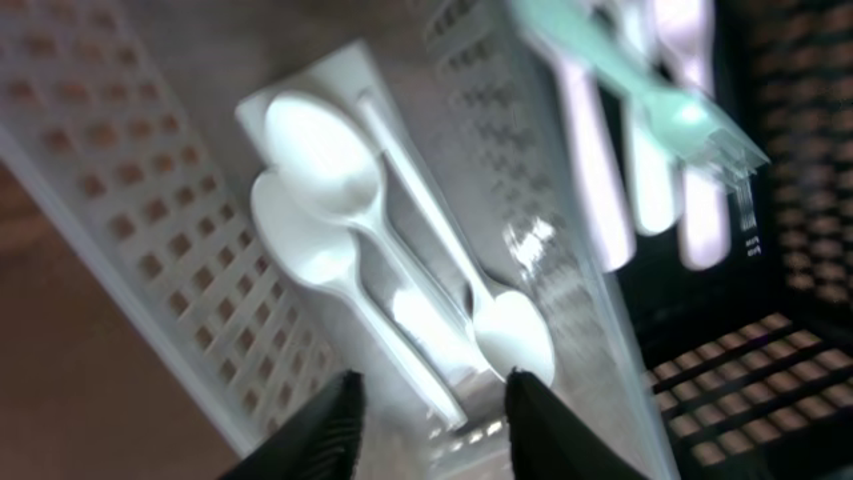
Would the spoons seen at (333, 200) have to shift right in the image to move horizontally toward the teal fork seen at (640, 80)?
Yes
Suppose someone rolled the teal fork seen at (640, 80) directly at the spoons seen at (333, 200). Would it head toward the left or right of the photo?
Left
